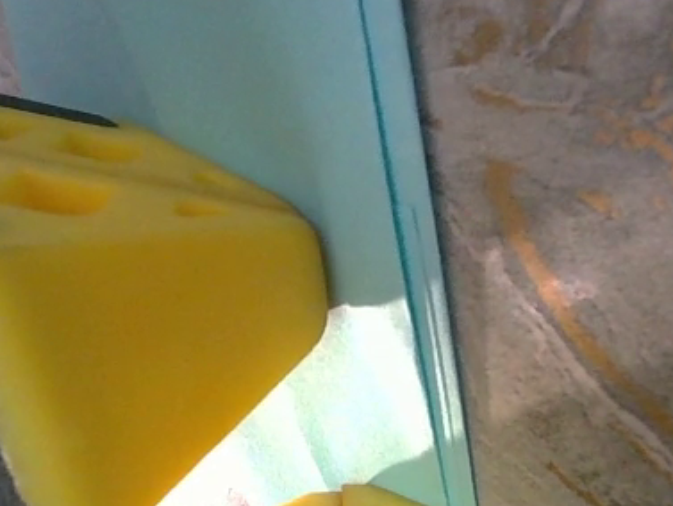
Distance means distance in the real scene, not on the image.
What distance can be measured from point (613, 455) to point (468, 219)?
25 millimetres

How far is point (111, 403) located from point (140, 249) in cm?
1.4

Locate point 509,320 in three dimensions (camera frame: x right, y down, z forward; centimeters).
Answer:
(1.6, 0.6, 6.6)

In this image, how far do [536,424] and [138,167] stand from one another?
53mm

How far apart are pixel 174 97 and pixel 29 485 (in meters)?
0.054

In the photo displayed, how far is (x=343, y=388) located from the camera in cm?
8.8

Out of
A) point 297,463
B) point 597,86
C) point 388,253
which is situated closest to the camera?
point 597,86

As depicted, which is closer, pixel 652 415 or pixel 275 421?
pixel 652 415

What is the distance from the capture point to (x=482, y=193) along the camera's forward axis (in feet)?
0.211

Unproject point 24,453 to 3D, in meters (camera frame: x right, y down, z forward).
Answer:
(-0.027, 0.017, 0.060)

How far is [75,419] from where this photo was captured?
61mm

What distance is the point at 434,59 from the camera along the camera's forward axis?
0.064 m

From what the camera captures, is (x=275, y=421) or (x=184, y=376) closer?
(x=184, y=376)

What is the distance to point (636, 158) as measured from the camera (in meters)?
0.053

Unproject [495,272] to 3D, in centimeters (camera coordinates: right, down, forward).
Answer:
(1.5, 0.2, 6.6)

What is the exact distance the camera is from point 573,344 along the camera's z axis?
0.061m

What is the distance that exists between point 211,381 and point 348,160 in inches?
1.07

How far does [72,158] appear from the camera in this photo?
8.1 centimetres

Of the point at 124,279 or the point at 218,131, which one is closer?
the point at 124,279

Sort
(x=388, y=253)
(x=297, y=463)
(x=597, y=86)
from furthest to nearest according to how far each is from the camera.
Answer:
(x=297, y=463) > (x=388, y=253) > (x=597, y=86)

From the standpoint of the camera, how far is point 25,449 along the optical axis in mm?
60

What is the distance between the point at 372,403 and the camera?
84 millimetres
